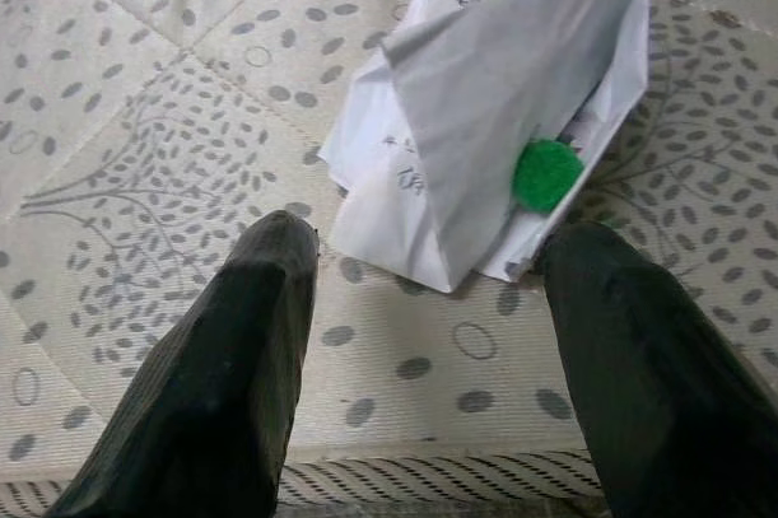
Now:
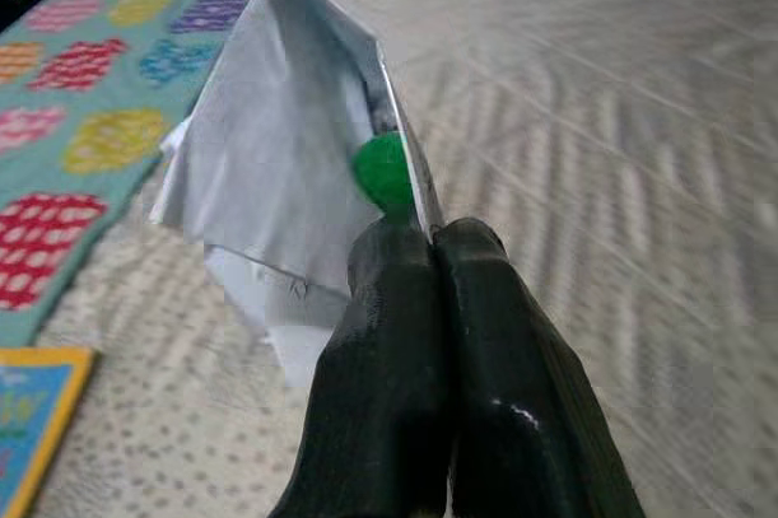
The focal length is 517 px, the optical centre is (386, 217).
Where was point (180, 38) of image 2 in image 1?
out of view
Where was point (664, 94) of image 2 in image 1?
out of view
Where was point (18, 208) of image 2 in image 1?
out of view
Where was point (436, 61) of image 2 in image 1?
out of view
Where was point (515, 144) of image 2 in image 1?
out of view
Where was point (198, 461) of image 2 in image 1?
[8, 75]
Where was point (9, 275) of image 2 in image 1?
out of view
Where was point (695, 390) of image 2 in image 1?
out of view
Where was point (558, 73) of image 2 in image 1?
out of view
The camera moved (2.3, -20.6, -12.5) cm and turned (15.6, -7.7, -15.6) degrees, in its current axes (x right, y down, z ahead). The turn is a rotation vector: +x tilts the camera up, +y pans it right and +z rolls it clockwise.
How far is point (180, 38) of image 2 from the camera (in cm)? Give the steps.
Same point in image 1: out of view, so can't triangulate
Depth by eye ~ 81.2 cm
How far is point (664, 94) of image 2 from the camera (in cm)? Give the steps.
Same point in image 1: out of view, so can't triangulate
Depth by eye ~ 54.6 cm
